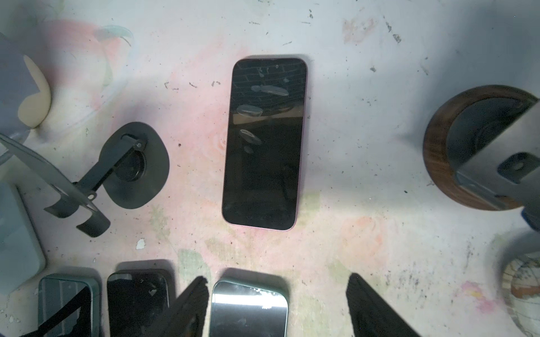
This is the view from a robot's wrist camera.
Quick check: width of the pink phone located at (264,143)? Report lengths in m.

That'd be about 0.07m.

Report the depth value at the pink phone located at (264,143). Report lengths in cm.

Depth: 17cm.

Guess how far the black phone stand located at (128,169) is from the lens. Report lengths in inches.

Around 8in.

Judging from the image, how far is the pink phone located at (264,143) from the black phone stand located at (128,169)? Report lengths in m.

Looks like 0.15m.

